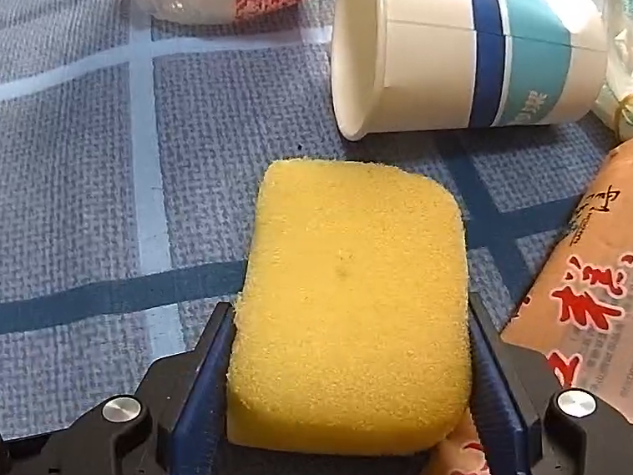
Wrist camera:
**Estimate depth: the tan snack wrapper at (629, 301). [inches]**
4.4

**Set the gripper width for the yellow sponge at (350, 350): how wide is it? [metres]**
0.049

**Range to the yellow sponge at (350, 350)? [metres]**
0.101

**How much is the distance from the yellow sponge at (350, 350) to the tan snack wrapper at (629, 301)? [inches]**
2.8

